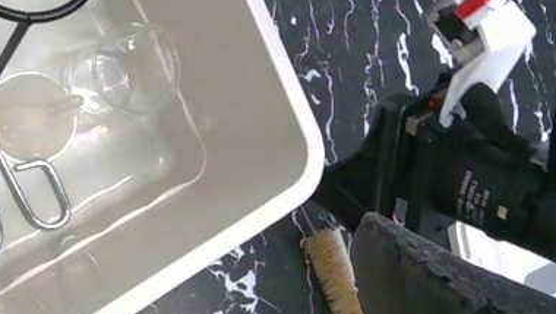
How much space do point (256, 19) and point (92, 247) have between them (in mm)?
169

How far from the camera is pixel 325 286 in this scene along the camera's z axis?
527 millimetres

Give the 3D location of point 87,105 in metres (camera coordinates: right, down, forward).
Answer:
(-0.133, -0.036, 0.426)

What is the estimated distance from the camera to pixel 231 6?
0.348 metres

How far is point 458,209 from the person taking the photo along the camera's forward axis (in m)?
0.377

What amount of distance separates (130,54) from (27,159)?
10.5cm

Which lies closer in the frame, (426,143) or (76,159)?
(426,143)

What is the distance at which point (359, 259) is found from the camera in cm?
14.8

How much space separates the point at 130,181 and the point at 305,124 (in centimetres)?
15.1

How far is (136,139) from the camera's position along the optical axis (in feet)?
1.459

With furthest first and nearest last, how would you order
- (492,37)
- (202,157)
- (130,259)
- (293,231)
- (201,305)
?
(293,231)
(201,305)
(202,157)
(492,37)
(130,259)

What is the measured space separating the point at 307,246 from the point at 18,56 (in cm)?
26.8

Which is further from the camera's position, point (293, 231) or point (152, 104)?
point (293, 231)

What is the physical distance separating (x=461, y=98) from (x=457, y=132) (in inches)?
0.73

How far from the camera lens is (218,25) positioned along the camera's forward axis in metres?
0.366

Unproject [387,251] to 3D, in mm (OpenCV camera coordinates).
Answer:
(21, 19, 130)

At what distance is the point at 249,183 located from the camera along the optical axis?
1.213 ft

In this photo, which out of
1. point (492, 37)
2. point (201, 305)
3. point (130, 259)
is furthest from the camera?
point (201, 305)

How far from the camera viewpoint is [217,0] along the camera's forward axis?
35.7 cm

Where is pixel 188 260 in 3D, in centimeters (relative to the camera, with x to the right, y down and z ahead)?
(-4.4, 5.0, 30.6)

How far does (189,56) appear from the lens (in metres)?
0.401

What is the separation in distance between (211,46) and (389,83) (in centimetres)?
25.4

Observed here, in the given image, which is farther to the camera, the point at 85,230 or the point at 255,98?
the point at 85,230
